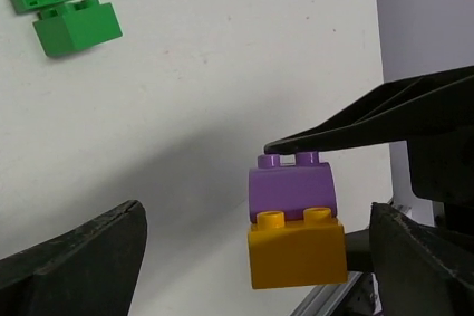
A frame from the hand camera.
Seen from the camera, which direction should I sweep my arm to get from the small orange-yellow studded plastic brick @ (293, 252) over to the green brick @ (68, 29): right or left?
left
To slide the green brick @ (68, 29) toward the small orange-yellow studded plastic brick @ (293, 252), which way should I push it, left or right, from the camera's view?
right
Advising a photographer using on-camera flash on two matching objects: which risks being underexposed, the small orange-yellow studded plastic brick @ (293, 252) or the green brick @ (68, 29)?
the green brick
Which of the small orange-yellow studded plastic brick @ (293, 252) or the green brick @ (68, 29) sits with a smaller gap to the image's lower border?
the small orange-yellow studded plastic brick
